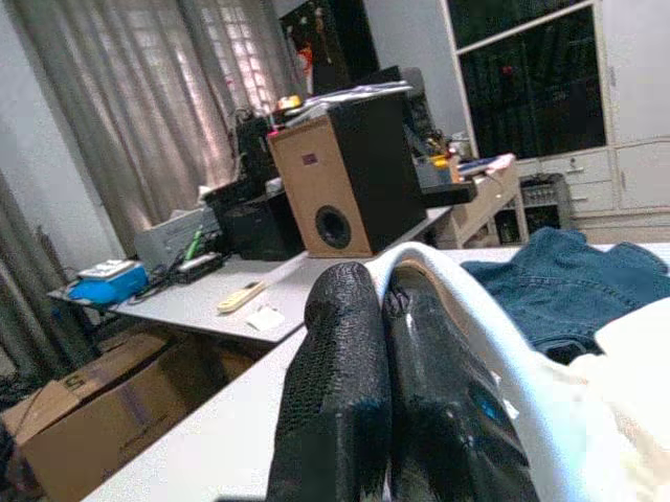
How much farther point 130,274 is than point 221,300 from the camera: 29.0 cm.
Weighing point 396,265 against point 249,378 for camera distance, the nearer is point 396,265.
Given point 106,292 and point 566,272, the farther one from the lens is point 106,292.
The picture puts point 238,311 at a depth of 93.1 cm.
